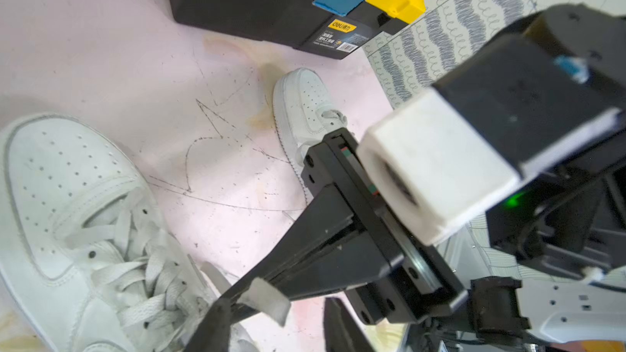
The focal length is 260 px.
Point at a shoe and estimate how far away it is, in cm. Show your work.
Pixel: (306, 114)
Edges: (278, 136), (331, 101)
Size in pixels = √((331 − 278)² + (136 − 101)²) = 64 px
Physical size ≈ 8.1 cm
Distance = focal length × physical size / size in pixels = 260 × 8.1 / 64 = 32.9 cm
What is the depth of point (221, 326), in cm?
8.8
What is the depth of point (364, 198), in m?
0.13
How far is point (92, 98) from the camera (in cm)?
23.3
